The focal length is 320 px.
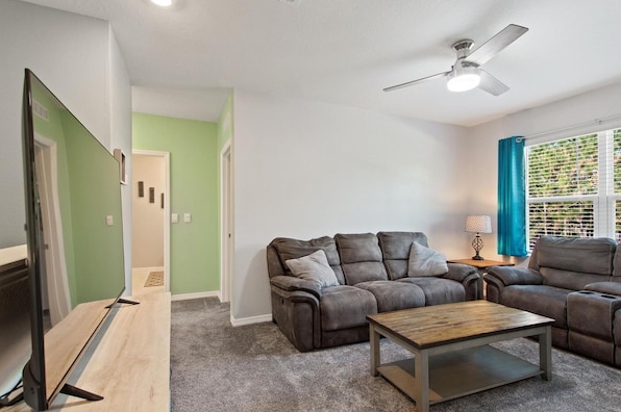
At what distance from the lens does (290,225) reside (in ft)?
12.5

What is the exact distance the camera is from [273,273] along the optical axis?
3421 millimetres

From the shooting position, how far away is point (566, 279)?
324cm

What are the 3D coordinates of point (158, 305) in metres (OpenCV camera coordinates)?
(-0.94, 0.62, 2.02)

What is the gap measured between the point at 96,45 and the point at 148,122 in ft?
7.48

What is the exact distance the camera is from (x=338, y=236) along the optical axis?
3.85 metres

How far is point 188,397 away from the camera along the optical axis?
2.10 m

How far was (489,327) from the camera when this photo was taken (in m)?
2.11

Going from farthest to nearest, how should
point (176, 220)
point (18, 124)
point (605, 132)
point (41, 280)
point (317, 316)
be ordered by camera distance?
point (176, 220), point (605, 132), point (317, 316), point (18, 124), point (41, 280)

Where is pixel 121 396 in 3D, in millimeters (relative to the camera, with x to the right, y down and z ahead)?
(-590, 598, 1013)

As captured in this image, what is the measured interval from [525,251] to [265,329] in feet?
11.4

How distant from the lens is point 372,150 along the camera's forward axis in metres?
4.34

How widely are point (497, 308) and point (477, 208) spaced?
264 cm

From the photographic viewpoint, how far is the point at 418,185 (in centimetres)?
463

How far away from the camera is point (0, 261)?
98 centimetres

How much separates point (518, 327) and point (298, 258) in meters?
2.01

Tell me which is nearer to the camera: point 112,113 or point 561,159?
point 112,113

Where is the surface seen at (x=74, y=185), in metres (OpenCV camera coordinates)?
(-0.84, -0.07, 1.16)

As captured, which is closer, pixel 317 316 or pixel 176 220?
pixel 317 316

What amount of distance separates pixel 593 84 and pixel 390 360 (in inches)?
140

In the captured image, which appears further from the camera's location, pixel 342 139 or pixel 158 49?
pixel 342 139

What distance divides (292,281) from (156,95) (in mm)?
2628

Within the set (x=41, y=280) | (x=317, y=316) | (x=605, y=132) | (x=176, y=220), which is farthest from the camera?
(x=176, y=220)
